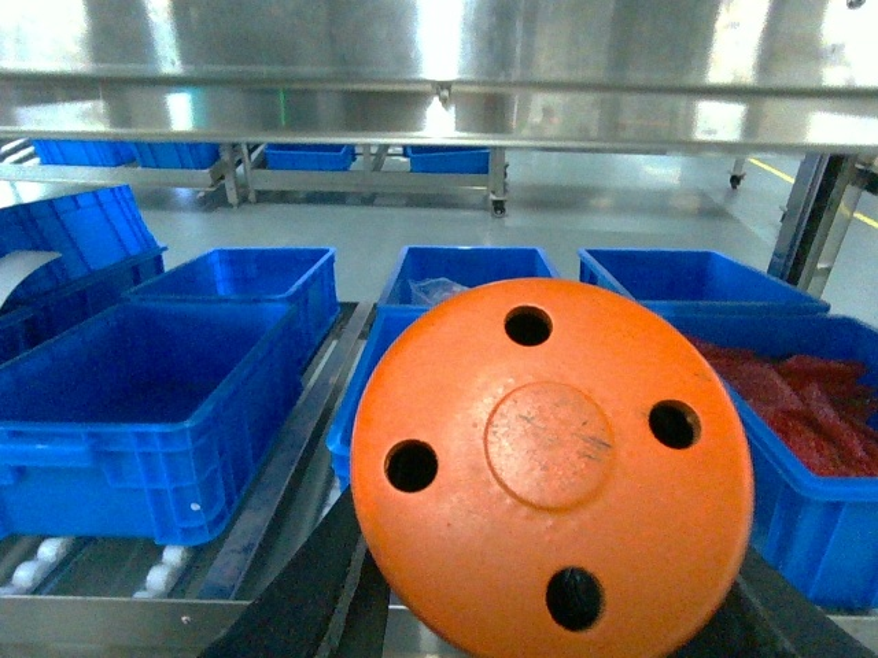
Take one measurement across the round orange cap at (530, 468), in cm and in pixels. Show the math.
Physical size ≈ 4.8 cm
Opposite edges: (351, 468), (751, 468)
Apparent size = 751 − 351 = 400 px
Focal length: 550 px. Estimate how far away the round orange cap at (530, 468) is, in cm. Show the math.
Depth = focal length × physical size ÷ apparent size = 550 × 4.8 ÷ 400 = 6.6 cm
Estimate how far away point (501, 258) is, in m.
1.357
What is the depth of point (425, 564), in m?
0.064
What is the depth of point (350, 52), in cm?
27.8
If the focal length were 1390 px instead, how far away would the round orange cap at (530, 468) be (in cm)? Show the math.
Depth = focal length × physical size ÷ apparent size = 1390 × 4.8 ÷ 400 = 16.7 cm
